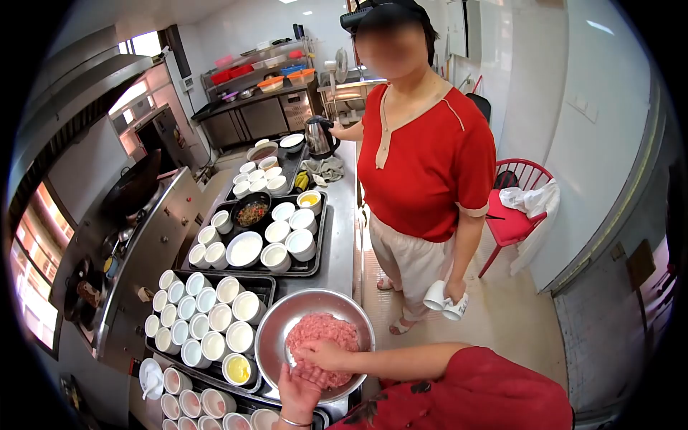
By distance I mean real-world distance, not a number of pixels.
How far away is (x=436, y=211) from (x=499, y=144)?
6.142 ft

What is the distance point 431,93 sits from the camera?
0.414m

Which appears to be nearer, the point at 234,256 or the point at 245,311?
the point at 245,311

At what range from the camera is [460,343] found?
294mm

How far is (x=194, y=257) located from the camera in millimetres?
737

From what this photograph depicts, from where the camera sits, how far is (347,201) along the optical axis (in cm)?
93.8

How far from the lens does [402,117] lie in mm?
462

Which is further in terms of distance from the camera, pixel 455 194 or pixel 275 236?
pixel 275 236

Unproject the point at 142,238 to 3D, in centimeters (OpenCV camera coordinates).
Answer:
(-147.7, 17.6, 108.2)

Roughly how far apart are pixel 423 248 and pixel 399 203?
0.668 ft

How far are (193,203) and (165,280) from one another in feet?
4.541

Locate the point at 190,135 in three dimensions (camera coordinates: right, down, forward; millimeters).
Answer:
(-2195, -1110, 2408)

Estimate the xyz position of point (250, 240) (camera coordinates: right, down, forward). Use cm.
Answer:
(-36.3, 10.2, 78.3)

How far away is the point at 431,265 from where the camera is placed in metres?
0.674

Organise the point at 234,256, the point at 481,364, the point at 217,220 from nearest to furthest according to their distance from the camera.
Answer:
the point at 481,364 < the point at 234,256 < the point at 217,220

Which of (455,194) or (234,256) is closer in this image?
(455,194)

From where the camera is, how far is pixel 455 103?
1.249ft

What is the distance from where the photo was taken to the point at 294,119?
251.4 cm

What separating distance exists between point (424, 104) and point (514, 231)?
106.5 cm

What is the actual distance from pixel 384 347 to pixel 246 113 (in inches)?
116.86

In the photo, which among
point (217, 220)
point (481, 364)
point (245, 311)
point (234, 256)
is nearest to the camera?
point (481, 364)

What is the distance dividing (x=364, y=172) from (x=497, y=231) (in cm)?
98.3

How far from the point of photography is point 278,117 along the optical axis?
249.0 centimetres
